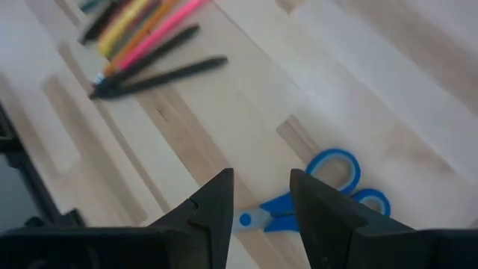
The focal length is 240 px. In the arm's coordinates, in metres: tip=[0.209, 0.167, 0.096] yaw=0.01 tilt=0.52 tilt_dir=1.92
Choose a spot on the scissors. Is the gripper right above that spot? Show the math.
Scissors: pixel (271, 217)
Where the gripper would land: (275, 172)
Error right in the image ~ -0.004 m
Error up in the image ~ -0.039 m
Image right, in the arm's axes = (cos(yaw), sin(yaw)) = (cos(0.01), sin(0.01)) = (1.000, 0.010)
Image up, in the arm's axes = (-sin(yaw), cos(yaw)) = (-0.010, 1.000)
Move = error right * image right + error up * image up = -0.004 * (1.000, 0.010) + (-0.039) * (-0.010, 1.000) = (-0.004, -0.039) m
Target = tip + move = (0.209, 0.167) + (-0.004, -0.039) = (0.205, 0.128) m
Length of the move = sqrt((-0.004)**2 + (-0.039)**2) = 0.039 m
Lined up (within 0.02 m)? 0.039 >= 0.02, so no
